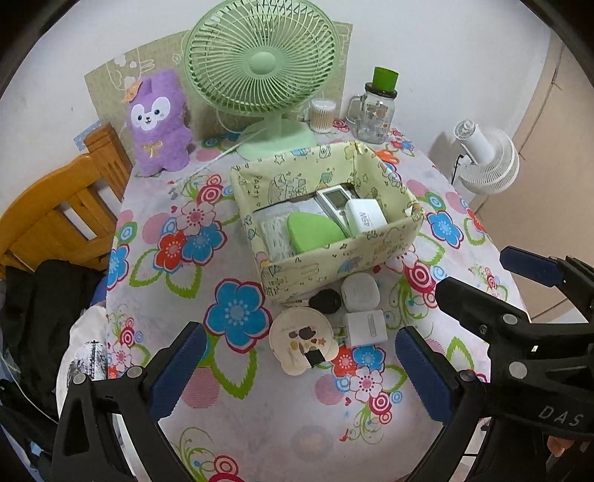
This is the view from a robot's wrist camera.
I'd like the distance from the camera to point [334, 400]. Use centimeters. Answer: 21.9 cm
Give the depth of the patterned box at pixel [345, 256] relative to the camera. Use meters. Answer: 0.223 m
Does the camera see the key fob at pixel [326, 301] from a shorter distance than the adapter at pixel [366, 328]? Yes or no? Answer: no
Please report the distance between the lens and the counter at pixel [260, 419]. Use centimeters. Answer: 20.4 cm
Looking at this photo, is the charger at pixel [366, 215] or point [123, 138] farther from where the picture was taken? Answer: point [123, 138]
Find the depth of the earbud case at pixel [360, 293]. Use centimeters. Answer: 26.4 cm
